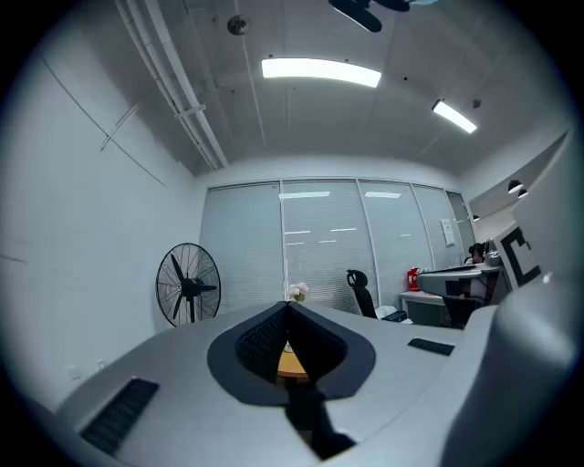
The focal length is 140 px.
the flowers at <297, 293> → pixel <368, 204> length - 1.63 m
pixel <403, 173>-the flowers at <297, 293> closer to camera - the flowers at <297, 293>
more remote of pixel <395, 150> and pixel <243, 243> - pixel <395, 150>
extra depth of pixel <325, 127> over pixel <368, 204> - 0.42 m
